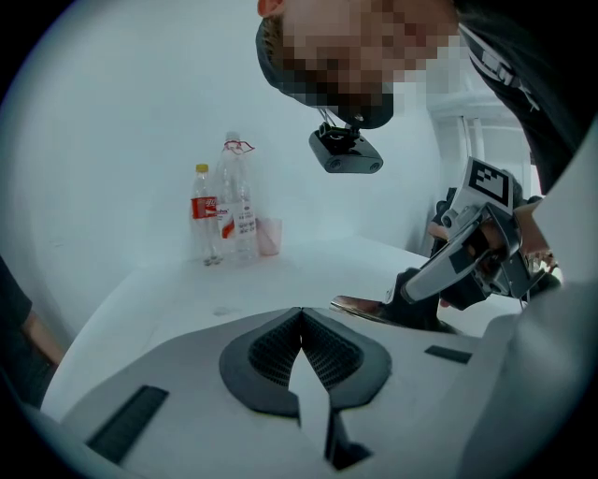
camera range gap the surface at x=269, y=208 over the surface at x=318, y=321:
368 millimetres
est. distance the surface at x=269, y=208 to the surface at x=313, y=323:
412 millimetres
the surface at x=347, y=319 range from camera:
83 millimetres
the surface at x=347, y=319 distance from the surface at x=292, y=317:
37 millimetres
